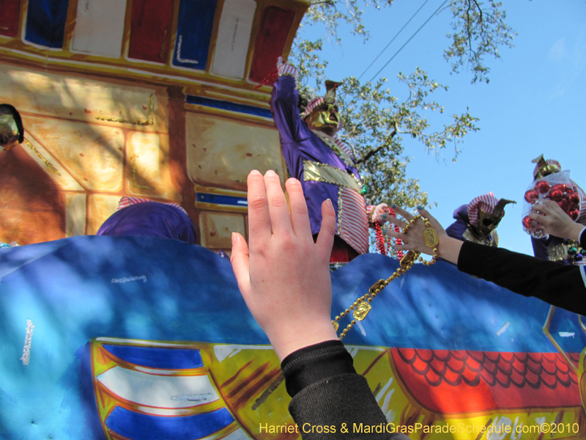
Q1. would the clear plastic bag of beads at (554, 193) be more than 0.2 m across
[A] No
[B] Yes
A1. B

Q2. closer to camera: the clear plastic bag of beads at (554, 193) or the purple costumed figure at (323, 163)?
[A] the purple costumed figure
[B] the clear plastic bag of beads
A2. B

